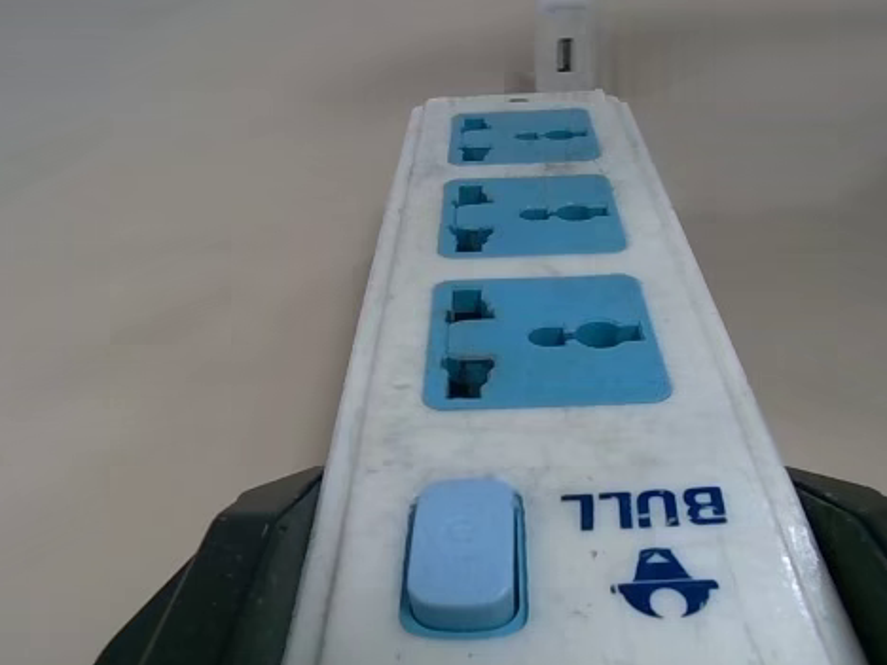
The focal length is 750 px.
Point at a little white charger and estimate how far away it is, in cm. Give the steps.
Location: (560, 38)
Opposite edges: (535, 36), (596, 36)
Apparent size = 596 - 535 = 61 px
Actual size: about 2.0 cm
Depth = focal length * actual size / apparent size = 750 * 2.0 / 61 = 24.6 cm
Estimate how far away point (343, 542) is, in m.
0.08
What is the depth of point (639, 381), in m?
0.10
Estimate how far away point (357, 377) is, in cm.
10.2
